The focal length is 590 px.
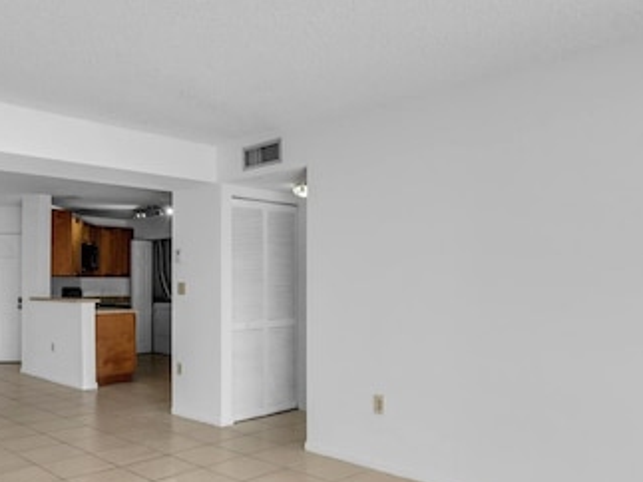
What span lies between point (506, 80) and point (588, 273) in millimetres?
1181

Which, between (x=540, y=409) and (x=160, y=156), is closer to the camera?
(x=540, y=409)

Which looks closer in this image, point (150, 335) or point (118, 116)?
point (118, 116)

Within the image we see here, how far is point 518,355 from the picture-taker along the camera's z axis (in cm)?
347

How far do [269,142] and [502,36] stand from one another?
2.09 metres

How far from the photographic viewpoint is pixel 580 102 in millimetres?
3371

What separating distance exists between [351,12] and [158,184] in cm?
285

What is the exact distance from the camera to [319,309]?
14.6ft

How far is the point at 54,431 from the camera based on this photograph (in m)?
4.74

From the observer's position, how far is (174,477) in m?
3.71

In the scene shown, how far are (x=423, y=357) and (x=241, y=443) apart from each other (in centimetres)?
169

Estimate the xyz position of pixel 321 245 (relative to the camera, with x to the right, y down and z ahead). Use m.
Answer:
(-0.02, 0.05, 4.45)

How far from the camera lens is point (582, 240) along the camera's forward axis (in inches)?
130

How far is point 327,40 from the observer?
303 cm

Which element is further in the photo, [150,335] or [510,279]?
[150,335]

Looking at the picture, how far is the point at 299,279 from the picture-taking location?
5.85 metres

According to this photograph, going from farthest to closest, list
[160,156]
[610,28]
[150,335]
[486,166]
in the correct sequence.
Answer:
1. [150,335]
2. [160,156]
3. [486,166]
4. [610,28]

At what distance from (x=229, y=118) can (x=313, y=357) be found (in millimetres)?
1863

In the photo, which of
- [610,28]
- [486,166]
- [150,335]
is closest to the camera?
[610,28]

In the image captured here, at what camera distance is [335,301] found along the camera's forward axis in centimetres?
434

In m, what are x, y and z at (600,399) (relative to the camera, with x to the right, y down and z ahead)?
(1.41, 0.83, 3.19)

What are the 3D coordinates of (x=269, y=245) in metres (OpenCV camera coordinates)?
(-0.51, 0.06, 5.56)

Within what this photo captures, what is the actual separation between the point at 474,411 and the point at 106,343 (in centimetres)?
506
